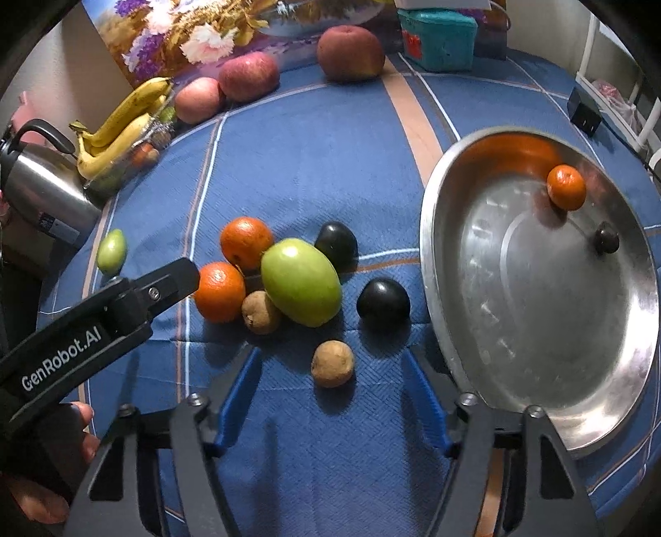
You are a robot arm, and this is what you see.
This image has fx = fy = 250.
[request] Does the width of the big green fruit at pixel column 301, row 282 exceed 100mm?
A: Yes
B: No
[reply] B
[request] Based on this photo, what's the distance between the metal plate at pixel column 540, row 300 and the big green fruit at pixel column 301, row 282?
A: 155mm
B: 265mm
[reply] A
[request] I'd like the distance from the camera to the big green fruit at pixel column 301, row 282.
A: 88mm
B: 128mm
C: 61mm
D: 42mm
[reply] B
